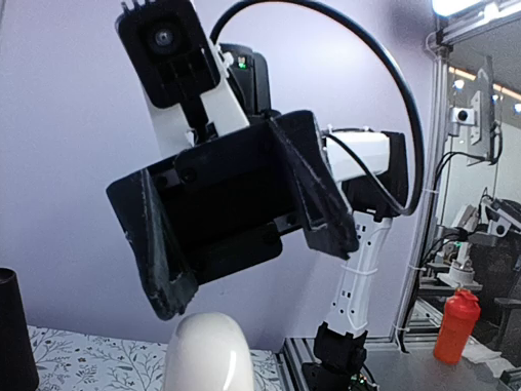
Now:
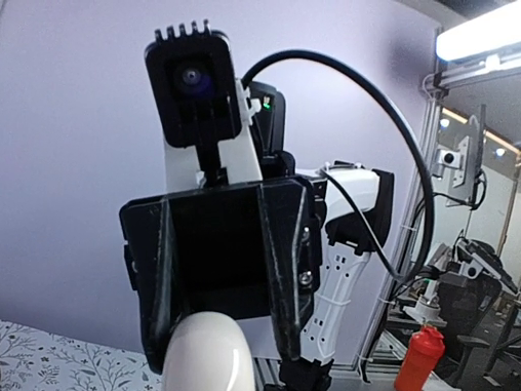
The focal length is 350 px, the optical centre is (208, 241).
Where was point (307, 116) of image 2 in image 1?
[314, 90]
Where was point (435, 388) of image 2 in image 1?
[475, 353]
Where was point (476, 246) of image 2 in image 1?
[501, 202]
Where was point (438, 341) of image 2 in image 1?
[473, 303]
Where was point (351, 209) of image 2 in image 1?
[362, 172]
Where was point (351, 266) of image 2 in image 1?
[372, 233]
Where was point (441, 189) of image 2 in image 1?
[459, 148]
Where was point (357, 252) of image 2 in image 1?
[376, 219]
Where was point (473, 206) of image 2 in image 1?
[492, 161]
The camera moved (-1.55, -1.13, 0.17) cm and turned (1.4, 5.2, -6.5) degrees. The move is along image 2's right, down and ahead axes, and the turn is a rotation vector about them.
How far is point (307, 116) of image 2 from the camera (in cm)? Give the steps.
In image 1: (314, 90)
Lens distortion: too large to triangulate
Depth ≈ 67.7 cm
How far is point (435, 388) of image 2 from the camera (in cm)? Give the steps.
In image 1: (475, 353)
Lens distortion: too large to triangulate
Depth ≈ 73.3 cm
